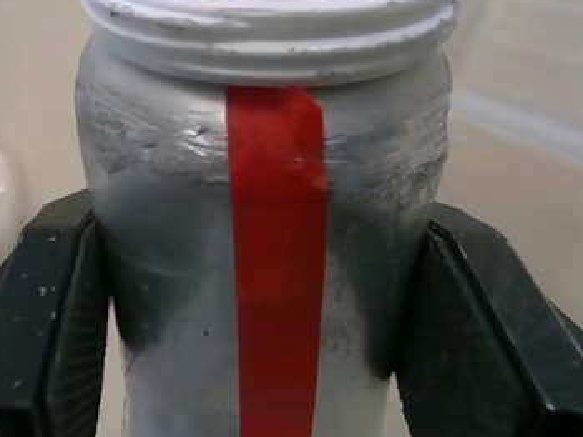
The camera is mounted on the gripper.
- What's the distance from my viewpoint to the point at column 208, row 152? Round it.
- ~6cm
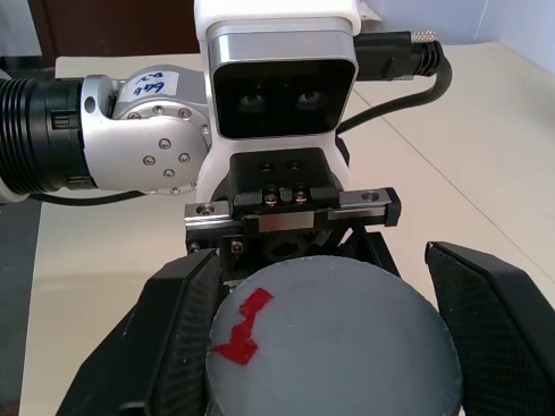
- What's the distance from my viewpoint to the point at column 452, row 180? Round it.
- ~49cm
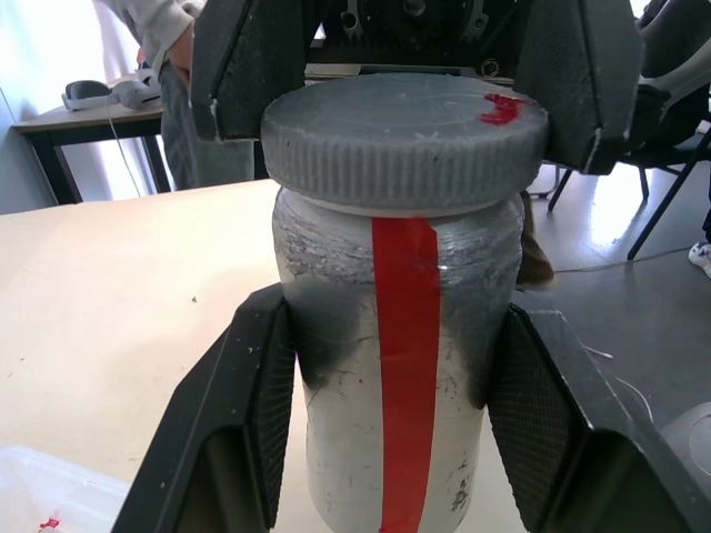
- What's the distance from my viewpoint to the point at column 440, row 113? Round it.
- ~7cm
